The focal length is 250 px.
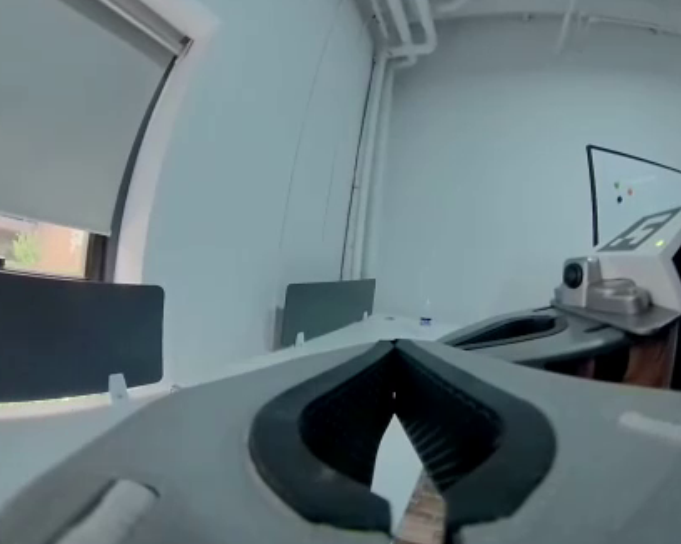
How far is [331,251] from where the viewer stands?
138.6cm

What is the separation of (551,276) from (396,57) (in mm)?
2014

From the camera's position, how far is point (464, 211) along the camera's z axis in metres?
1.46

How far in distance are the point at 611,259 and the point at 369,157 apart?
1580 mm

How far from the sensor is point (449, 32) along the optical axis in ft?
4.77

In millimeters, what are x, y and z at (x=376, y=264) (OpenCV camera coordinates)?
(237, -47, 1696)

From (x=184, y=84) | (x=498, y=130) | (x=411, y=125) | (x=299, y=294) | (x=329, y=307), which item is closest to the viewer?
(x=184, y=84)

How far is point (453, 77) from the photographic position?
1458 millimetres

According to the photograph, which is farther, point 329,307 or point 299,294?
point 329,307

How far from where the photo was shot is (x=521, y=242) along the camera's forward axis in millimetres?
1304

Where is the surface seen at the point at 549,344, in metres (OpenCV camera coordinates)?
(0.091, 0.038, 0.091)

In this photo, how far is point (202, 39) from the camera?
582mm

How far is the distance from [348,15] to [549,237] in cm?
191.1

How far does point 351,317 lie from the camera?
1.39m

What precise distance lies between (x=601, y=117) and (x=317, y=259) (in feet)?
7.29

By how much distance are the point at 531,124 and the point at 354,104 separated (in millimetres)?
1265

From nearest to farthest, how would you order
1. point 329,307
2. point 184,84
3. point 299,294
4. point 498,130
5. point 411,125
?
point 184,84, point 299,294, point 329,307, point 498,130, point 411,125

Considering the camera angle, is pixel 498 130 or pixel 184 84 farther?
pixel 498 130

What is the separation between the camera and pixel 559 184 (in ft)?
3.85

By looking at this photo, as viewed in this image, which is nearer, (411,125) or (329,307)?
(329,307)

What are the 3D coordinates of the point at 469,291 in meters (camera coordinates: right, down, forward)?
(0.792, 0.144, 1.450)

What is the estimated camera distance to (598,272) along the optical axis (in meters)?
0.10

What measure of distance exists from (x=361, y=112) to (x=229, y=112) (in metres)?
1.04
